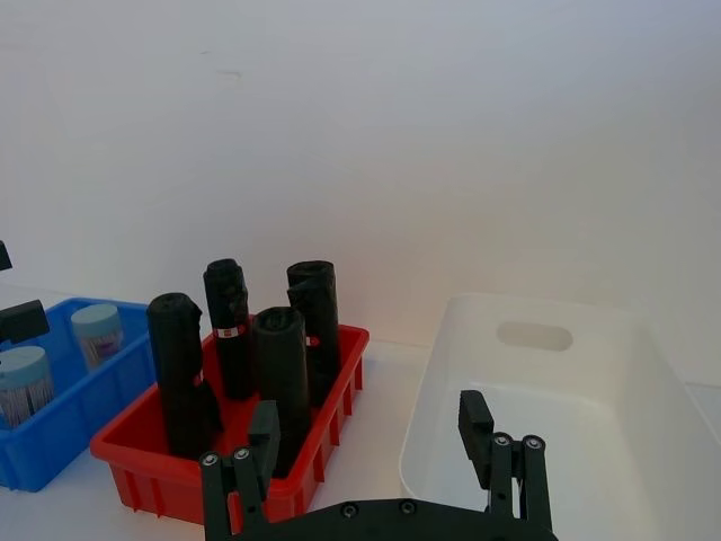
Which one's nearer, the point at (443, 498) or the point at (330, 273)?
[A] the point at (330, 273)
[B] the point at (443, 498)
B
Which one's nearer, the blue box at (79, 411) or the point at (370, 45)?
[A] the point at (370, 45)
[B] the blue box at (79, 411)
B
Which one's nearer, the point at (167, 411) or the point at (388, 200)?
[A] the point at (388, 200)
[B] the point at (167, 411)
B
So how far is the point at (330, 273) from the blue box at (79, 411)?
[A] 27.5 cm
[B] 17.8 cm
A
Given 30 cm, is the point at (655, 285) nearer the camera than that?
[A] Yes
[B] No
B
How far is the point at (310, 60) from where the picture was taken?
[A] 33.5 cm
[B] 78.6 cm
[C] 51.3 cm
C
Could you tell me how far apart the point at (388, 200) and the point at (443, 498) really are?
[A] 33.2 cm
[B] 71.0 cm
A
